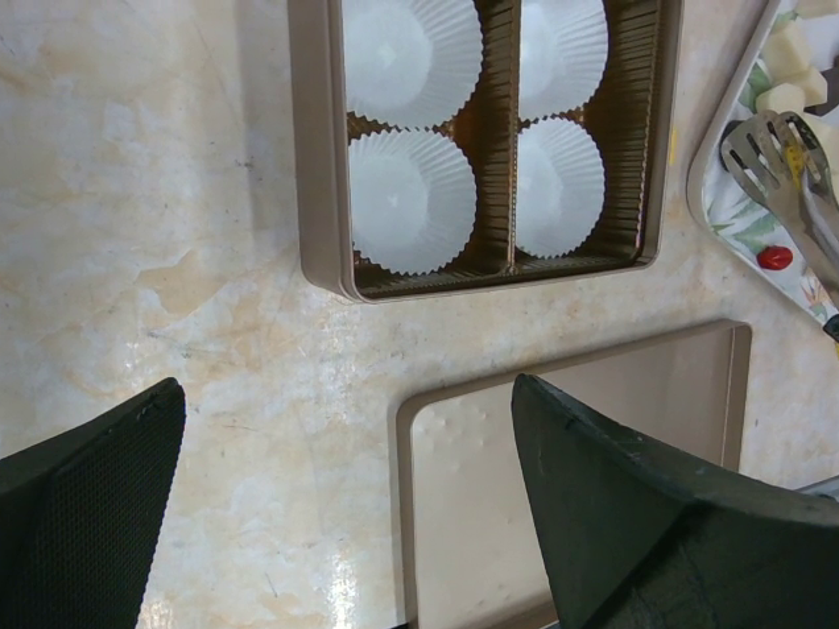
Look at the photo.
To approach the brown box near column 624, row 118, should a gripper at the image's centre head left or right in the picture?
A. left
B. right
B. right
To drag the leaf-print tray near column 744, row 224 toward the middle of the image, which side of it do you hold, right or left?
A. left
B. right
A. left
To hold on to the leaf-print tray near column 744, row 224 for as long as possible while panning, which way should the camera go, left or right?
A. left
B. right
B. right
